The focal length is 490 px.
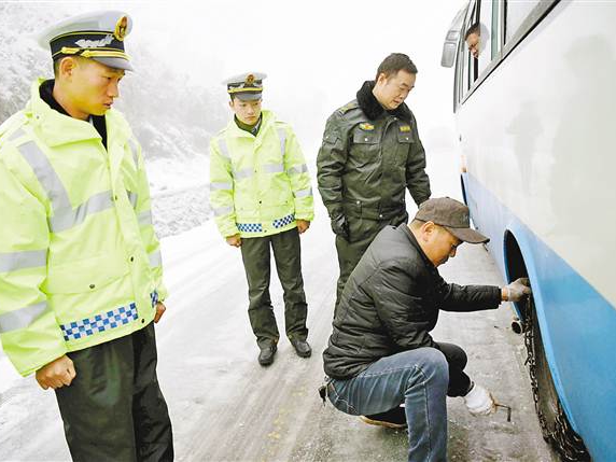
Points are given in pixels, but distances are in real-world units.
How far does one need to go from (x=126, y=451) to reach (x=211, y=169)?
6.24 ft

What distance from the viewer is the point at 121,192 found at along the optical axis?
1939mm

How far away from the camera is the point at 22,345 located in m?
1.68

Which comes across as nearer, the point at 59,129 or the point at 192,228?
the point at 59,129

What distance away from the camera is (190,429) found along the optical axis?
9.20 feet

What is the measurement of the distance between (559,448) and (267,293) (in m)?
2.01

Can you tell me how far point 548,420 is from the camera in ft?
7.96

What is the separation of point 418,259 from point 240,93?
68.6 inches

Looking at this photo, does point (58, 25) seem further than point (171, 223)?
No

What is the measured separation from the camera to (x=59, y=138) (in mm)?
1753

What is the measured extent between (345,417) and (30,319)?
5.75 feet

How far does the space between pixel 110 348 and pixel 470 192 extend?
11.2ft

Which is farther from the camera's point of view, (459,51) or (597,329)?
(459,51)

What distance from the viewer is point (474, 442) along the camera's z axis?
2.46 metres

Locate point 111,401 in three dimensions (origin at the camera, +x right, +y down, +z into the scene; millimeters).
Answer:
(-762, 660, 1924)

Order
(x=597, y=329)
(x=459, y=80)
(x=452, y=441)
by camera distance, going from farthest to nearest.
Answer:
(x=459, y=80) > (x=452, y=441) > (x=597, y=329)

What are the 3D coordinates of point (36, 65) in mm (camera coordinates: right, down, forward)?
(-6827, -4166, 12483)

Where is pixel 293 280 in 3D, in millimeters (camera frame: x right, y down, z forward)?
(-103, 355, 3537)

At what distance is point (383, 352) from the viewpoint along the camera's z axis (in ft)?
7.38

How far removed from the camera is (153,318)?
2150mm

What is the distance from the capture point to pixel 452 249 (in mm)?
2138

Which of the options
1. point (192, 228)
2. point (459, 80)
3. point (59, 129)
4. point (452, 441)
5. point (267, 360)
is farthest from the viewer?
point (192, 228)

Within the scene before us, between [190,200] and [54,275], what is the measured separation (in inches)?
298
